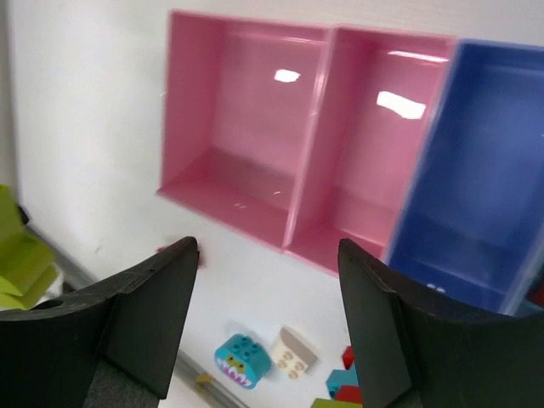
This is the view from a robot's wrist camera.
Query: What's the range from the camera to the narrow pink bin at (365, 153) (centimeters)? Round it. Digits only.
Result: 28
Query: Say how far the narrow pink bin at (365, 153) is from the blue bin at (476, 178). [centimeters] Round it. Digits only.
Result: 9
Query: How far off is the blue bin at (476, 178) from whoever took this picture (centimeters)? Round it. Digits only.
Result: 25
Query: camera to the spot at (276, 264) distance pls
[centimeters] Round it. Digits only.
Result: 36
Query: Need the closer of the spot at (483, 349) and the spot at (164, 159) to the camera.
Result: spot at (483, 349)
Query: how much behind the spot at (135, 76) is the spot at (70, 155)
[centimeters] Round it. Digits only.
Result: 12
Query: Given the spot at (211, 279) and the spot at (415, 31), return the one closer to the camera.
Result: spot at (415, 31)
